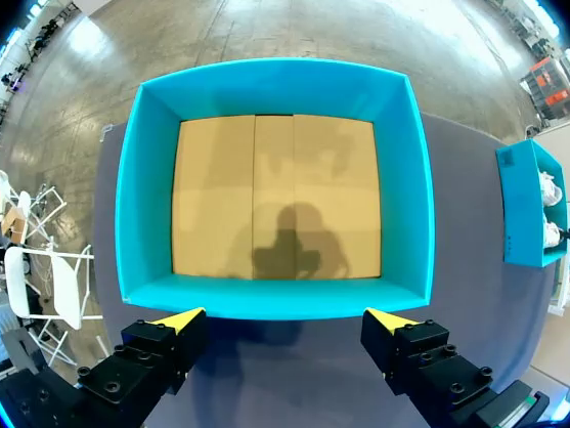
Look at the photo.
1. ok so pixel (191, 208) and pixel (313, 317), which one is further away from the camera in this shot
pixel (191, 208)
2. What's the depth of the cardboard floor at (277, 195) in this frame, in inches?
13.4
3. In this picture, how far from the camera is pixel (324, 68), in inches?
9.0
4. How far does the cardboard floor at (277, 195) sit from pixel (305, 377), in inches?
13.3
5. How far is pixel (305, 377) from me, looking through this camera, in inches?
12.6
6. Would pixel (313, 347) be more than 7.8 inches from the camera in this shot? (yes/no)
yes
7. Could you tell me how far apart pixel (191, 208) and pixel (140, 107) really are, in inches?
7.4
8. Estimate the distance from the camera to pixel (140, 107). Answer in inches.
8.9
